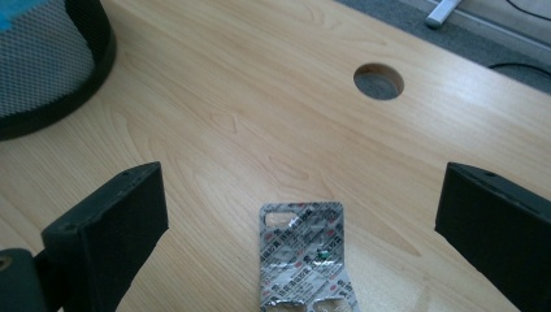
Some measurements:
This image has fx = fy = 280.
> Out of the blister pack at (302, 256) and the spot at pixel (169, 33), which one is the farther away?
The spot at pixel (169, 33).
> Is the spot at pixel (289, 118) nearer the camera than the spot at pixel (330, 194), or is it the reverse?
The spot at pixel (330, 194).
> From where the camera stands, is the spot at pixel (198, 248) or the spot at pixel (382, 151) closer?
The spot at pixel (198, 248).
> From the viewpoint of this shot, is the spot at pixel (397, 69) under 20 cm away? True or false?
False.
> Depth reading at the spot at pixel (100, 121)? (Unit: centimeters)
Around 25.2 cm.
